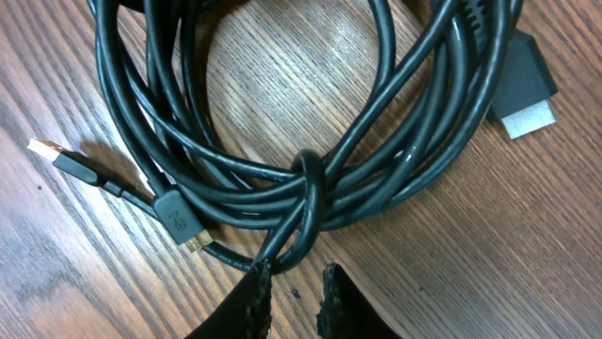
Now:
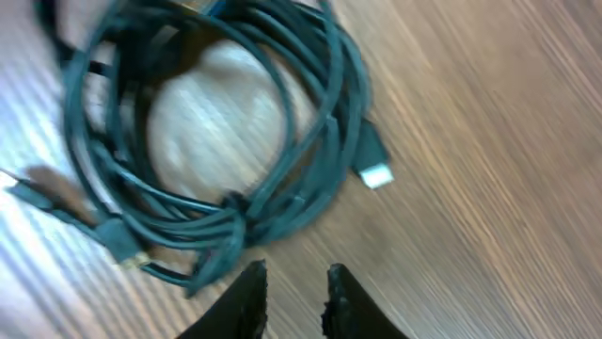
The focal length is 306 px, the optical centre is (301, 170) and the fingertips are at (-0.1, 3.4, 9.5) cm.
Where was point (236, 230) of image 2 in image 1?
[308, 202]
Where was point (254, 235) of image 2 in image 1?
[339, 210]
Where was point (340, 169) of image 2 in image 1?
[472, 104]
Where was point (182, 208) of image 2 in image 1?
[244, 175]
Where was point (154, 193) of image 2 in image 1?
[212, 158]
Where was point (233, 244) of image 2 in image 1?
[304, 221]
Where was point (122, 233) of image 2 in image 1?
[180, 207]
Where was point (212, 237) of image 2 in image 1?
[282, 213]
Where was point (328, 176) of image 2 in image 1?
[454, 118]
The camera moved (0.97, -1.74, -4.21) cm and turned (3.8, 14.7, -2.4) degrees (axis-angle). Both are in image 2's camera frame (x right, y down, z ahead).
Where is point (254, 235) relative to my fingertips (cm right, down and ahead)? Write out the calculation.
Same point in image 1: (339, 210)
Lens distortion: small
With the camera's turn undone = (339, 210) rotated by (-3.8, -14.7, 2.4) degrees = (258, 231)
Disparity in x = 258 - 254 = 4 px, too small to triangulate
Depth ≈ 15.2 cm
Right of the camera = (x - centre x) × depth / focal length = (254 - 301) × 15.2 / 306 = -2.3 cm
Down from the camera = (y - centre y) × depth / focal length = (235 - 170) × 15.2 / 306 = 3.2 cm
Offset = (right, down, depth) - fingertips = (-2.3, 3.2, 15.2) - (-0.1, 3.4, 9.5) = (-2.2, -0.2, 5.7) cm
Would the fingertips close on that exact spot? no
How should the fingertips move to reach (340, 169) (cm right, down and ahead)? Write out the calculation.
Same point in image 1: (472, 104)
Lens distortion: small
With the camera's turn undone = (472, 104) rotated by (-3.8, -14.7, 2.4) degrees = (381, 135)
Disparity in x = 381 - 340 = 41 px
Pixels from centre = 381 - 301 = 80 px
Depth = (focal length × move right - pixels from centre × move ahead) / disparity = (306 × 0.97 - 80 × (-4.21)) / 41 = (296.82 - (-336.8)) / 41 = 633.62 / 41 = 15.5 cm
Right of the camera = (x - centre x) × depth / focal length = (340 - 301) × 15.5 / 306 = 2.0 cm
Down from the camera = (y - centre y) × depth / focal length = (169 - 170) × 15.5 / 306 = -0.1 cm
Offset = (right, down, depth) - fingertips = (2.0, -0.1, 15.5) - (-0.1, 3.4, 9.5) = (2.1, -3.5, 6.0) cm
Would the fingertips close on that exact spot? no
